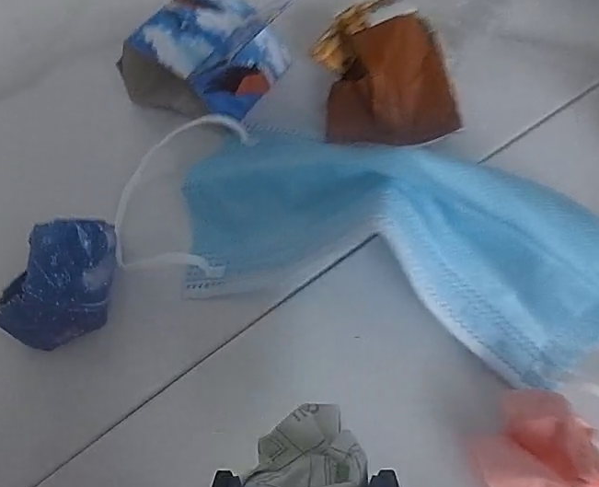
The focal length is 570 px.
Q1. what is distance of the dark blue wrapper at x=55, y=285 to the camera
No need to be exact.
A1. ~0.18 m

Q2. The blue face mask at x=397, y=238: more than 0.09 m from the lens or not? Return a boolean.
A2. true

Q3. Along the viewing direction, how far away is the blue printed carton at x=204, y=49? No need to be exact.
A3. ~0.21 m

